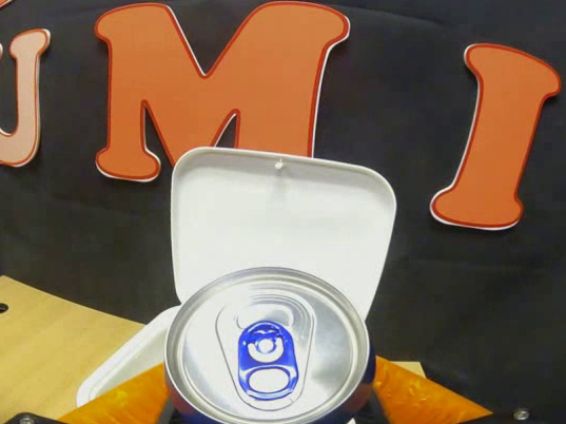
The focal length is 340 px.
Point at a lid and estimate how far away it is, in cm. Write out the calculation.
Location: (272, 210)
Opposite edges: (171, 222), (389, 240)
Size in the image = √((389 - 171)² + (240 - 222)²) = 219 px
Real size ≈ 18.6 cm
Distance from the camera = focal length · real size / size in the image = 340 · 18.6 / 219 = 28.9 cm
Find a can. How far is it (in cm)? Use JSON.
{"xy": [268, 334], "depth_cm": 8.4}
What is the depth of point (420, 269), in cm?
46.5
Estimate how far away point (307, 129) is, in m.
0.397
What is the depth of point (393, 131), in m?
0.388
